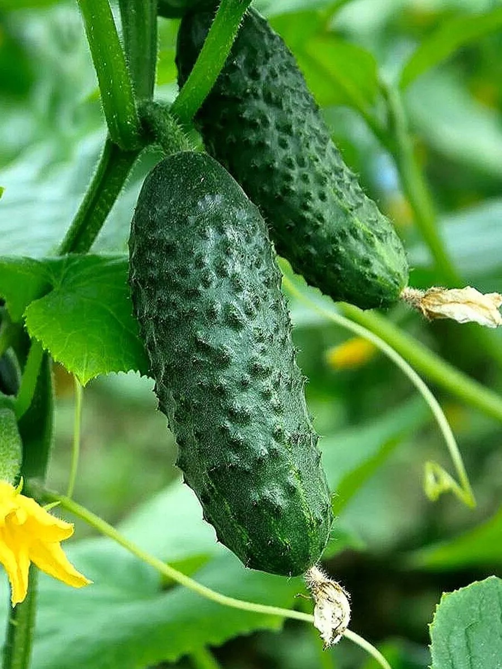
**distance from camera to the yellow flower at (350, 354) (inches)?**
26.2 inches, roughly.

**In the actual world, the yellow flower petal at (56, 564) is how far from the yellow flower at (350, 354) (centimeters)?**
Best guess: 27.4 centimeters.

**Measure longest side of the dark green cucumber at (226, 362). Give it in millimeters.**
I make the dark green cucumber at (226, 362) about 108 millimeters.

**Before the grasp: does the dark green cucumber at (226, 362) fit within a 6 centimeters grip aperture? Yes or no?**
Yes

